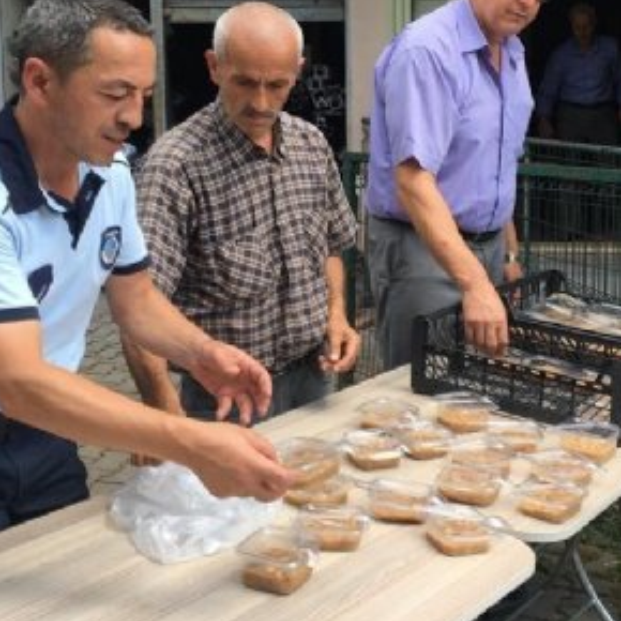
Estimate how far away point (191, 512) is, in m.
1.987
